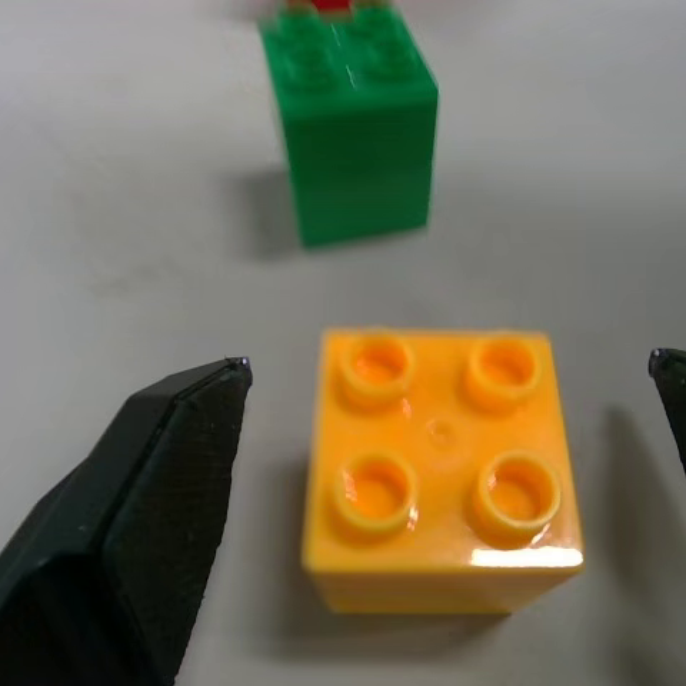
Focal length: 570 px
**Would the yellow-orange cube at column 442, row 506 need a longer hook than the green cube at column 353, row 85 to pull it in to the camera?**
no

**Which wording, closer to or farther from, turns 'the green cube at column 353, row 85 is ___ the lens than the yellow-orange cube at column 442, row 506' into a correct statement?**
farther from

